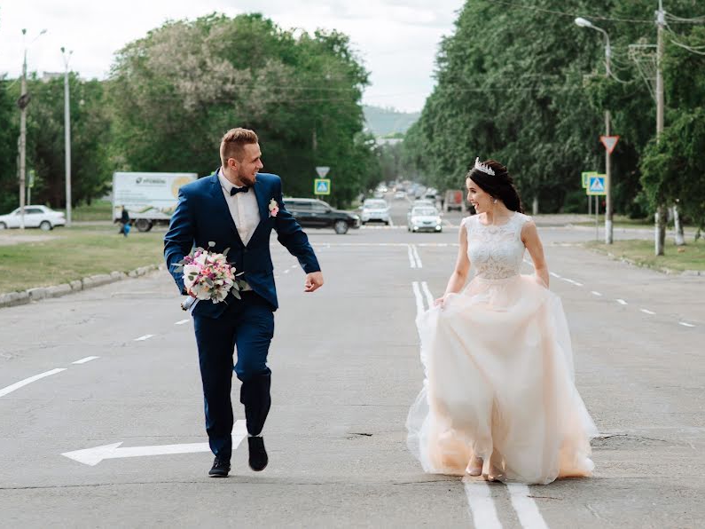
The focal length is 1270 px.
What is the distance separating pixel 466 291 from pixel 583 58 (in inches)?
2335

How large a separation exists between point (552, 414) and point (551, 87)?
5972cm

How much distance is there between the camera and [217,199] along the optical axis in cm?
703

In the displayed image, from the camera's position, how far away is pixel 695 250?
40.9 metres

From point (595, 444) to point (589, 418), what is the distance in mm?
1233

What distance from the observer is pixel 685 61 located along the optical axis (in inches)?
1450

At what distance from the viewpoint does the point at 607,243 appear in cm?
4683

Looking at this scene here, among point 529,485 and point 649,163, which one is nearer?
point 529,485

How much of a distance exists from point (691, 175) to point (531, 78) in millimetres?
32172

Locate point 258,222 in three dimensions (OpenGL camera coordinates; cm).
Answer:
(-52, 23, -707)

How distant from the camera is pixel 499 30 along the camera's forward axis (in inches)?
2811

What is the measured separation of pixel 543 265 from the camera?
286 inches

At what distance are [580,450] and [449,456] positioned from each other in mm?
727

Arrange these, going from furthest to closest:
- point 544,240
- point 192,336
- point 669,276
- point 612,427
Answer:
point 544,240
point 669,276
point 192,336
point 612,427

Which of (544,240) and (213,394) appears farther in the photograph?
(544,240)

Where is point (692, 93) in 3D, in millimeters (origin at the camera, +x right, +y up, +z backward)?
(9951, 5002, -36981)

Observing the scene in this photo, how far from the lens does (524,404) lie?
686cm

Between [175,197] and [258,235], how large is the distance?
2383 inches

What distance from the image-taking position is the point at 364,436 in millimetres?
8632

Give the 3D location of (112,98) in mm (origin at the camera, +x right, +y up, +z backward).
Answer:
(-15161, 10435, -80056)

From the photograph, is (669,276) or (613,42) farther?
(613,42)

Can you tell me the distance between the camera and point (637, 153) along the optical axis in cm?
6434

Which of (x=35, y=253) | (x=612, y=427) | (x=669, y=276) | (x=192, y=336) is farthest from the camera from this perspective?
(x=35, y=253)
